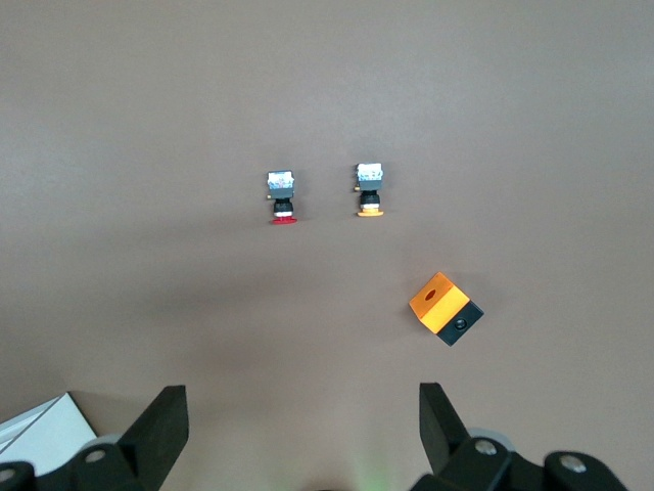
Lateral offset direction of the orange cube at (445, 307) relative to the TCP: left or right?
For the orange cube at (445, 307), it's right.
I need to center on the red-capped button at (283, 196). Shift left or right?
It's left for the red-capped button at (283, 196).
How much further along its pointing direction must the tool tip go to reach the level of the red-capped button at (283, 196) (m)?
0.425 meters forward.
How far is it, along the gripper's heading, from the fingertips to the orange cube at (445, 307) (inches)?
15.6 inches forward.
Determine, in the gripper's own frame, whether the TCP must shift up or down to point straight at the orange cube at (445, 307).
You'd move down.
